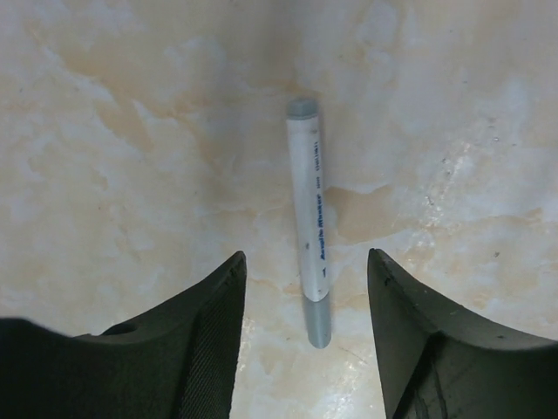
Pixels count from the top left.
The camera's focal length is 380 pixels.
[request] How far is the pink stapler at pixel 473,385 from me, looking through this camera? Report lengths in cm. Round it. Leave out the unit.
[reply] Not in frame
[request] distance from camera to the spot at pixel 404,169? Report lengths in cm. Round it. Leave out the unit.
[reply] 16
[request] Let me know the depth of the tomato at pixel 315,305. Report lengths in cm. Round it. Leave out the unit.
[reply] Tomato not visible
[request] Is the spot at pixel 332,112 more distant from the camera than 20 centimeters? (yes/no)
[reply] No
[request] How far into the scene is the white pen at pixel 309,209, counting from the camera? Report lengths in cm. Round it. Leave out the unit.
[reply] 17
